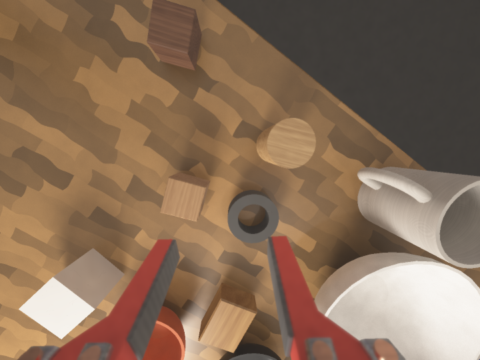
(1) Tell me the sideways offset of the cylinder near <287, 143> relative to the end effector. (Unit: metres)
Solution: right: 0.044 m
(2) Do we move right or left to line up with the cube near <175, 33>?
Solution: left
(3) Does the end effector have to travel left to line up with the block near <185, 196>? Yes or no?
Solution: yes
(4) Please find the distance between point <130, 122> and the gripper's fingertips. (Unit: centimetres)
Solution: about 16.3 cm
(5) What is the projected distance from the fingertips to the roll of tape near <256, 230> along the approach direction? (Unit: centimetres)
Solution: about 8.6 cm
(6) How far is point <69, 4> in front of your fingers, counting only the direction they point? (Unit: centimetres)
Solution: about 14.6 cm
